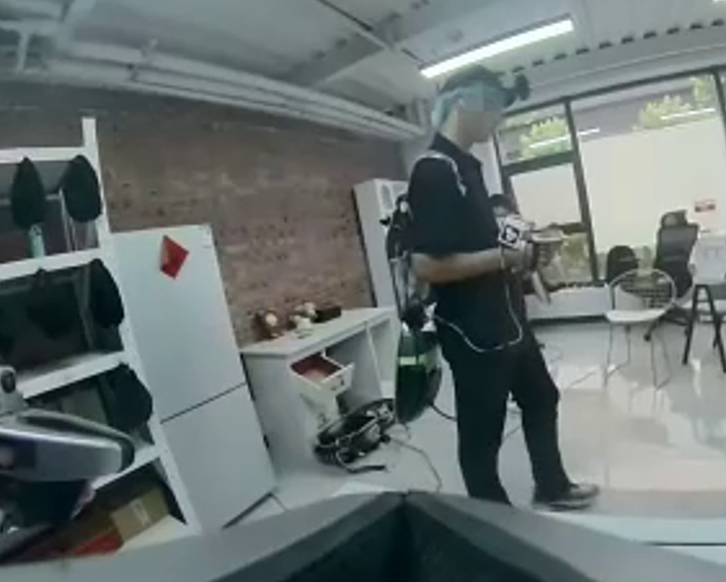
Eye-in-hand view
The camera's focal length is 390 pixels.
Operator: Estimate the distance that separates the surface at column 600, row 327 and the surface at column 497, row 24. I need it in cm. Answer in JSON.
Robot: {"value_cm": 291}
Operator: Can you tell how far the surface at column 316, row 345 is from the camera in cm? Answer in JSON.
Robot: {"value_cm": 249}
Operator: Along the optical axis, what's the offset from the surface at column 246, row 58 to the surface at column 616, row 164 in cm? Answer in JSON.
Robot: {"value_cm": 70}
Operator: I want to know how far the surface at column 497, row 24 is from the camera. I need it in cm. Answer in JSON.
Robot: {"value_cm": 270}
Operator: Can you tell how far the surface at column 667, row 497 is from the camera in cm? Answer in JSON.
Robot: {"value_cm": 121}
